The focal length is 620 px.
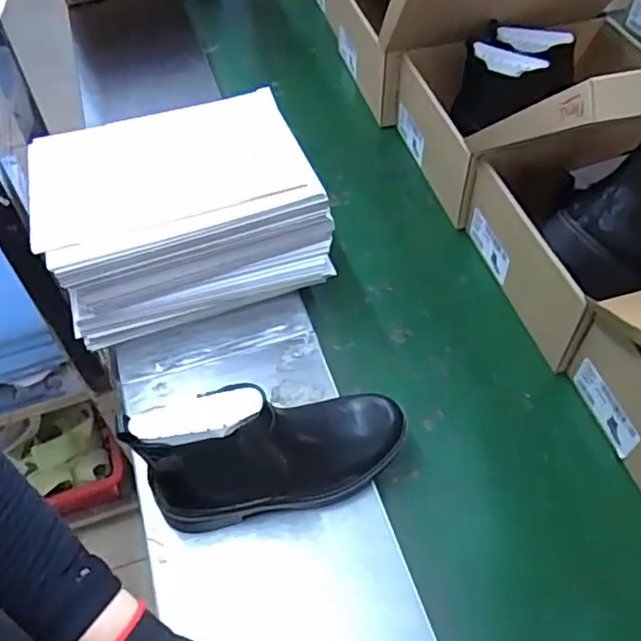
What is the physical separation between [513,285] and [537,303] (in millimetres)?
37

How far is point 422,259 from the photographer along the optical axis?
82.1 cm

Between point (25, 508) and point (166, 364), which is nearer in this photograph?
point (25, 508)

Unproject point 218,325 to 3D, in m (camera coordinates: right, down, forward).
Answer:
(-0.124, 0.007, 0.750)

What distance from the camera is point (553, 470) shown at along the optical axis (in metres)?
0.689

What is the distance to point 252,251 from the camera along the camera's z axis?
0.699 metres

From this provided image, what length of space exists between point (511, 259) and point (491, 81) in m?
0.286

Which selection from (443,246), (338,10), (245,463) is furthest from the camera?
(338,10)

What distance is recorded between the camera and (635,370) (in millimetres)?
644

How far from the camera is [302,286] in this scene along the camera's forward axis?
0.767 meters

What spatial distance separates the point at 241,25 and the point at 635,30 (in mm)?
778

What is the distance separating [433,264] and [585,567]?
0.391 meters

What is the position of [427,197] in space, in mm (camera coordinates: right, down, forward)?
(162, -185, 932)

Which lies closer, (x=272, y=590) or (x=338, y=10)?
(x=272, y=590)

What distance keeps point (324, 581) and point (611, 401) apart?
1.151ft

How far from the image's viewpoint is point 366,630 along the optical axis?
54.6 cm

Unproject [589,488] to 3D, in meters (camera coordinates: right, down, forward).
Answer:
(0.294, 0.184, 0.682)

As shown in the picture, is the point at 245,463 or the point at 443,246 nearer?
the point at 245,463

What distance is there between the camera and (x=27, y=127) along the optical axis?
41.21 inches

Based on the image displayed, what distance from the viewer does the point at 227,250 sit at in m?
0.684

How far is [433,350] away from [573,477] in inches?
8.13

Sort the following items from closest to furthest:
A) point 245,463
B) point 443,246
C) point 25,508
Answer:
1. point 25,508
2. point 245,463
3. point 443,246

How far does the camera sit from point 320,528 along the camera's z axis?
0.599m
